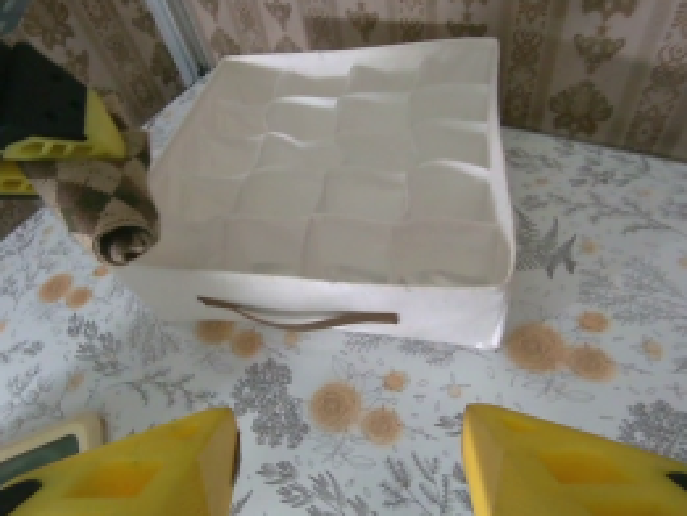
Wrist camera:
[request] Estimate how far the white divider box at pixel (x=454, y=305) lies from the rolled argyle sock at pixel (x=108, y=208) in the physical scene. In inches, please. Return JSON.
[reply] {"estimate_in": 8.7}
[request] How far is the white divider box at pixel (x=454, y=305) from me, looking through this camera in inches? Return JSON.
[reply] {"estimate_in": 12.0}
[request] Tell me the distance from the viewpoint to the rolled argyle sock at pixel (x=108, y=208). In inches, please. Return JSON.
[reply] {"estimate_in": 8.9}
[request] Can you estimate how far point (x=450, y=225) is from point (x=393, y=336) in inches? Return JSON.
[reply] {"estimate_in": 4.5}
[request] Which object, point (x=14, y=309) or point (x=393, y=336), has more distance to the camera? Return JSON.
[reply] {"estimate": "point (x=14, y=309)"}
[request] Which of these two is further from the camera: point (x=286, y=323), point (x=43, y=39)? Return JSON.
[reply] {"estimate": "point (x=43, y=39)"}
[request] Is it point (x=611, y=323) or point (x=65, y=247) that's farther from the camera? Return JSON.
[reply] {"estimate": "point (x=65, y=247)"}
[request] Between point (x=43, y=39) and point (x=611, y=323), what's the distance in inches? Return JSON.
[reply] {"estimate_in": 30.5}
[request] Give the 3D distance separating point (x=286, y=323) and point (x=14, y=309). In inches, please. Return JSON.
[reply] {"estimate_in": 13.6}
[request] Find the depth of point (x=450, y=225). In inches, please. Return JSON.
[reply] {"estimate_in": 13.5}
